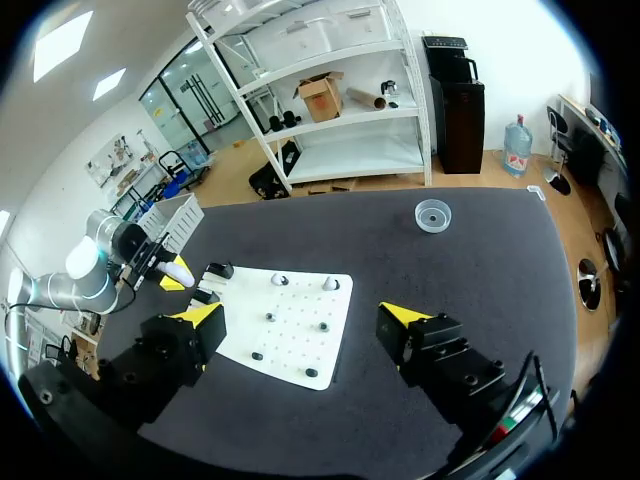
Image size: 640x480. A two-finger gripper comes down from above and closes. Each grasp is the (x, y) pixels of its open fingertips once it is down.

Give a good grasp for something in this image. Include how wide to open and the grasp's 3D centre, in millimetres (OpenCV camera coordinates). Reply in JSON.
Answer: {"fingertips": [[225, 257], [230, 287]], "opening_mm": 78, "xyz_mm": [-147, 71, 368]}

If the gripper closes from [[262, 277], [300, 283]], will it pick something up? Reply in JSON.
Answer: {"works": true}

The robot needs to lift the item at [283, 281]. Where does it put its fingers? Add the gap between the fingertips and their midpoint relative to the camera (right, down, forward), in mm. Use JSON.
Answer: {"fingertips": [[276, 290], [283, 271]], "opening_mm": 35, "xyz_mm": [-43, 73, 321]}

